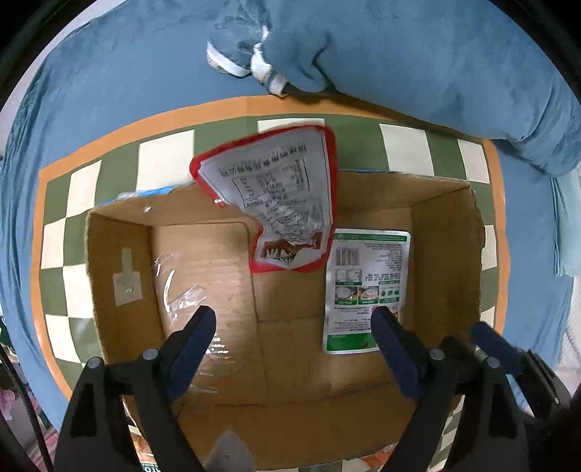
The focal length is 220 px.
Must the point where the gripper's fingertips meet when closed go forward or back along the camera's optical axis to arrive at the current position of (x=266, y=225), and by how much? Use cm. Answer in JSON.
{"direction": "forward", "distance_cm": 3.8}

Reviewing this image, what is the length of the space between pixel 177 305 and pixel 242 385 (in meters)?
0.126

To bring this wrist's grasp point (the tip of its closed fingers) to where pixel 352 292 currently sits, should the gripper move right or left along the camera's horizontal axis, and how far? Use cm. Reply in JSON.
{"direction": "right", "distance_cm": 6.6}

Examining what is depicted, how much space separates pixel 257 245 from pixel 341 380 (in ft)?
0.659

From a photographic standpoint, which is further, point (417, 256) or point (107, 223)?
point (417, 256)

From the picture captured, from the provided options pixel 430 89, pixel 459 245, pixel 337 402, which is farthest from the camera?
pixel 337 402

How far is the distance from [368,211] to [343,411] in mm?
240

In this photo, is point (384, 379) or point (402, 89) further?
point (384, 379)

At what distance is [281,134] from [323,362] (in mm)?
243

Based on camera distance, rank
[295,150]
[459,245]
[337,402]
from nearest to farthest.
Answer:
[295,150]
[459,245]
[337,402]

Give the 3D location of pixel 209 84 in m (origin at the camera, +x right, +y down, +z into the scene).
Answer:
(-0.112, -0.218, 0.227)

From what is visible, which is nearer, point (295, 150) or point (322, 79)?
point (295, 150)

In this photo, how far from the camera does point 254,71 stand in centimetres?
19.6

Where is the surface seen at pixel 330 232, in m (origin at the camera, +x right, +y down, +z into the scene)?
(0.033, -0.012, 0.191)

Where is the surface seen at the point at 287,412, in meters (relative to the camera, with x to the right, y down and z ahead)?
(-0.007, 0.201, 0.217)

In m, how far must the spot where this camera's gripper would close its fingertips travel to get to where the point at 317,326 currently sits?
0.126

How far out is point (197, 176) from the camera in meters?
0.117

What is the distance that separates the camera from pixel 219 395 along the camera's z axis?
0.753 feet

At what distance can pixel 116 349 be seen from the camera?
134mm

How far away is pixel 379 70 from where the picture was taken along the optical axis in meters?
0.130

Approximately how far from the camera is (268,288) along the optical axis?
234mm

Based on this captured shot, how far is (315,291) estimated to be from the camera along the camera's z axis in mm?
239

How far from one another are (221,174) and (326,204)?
0.241ft

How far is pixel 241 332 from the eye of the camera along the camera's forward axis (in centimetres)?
23.2

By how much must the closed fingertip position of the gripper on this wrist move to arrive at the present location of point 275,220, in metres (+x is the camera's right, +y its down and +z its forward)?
(-0.012, -0.053, 0.030)

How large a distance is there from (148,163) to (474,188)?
18.78 inches

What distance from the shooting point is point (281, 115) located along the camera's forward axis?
0.235 metres
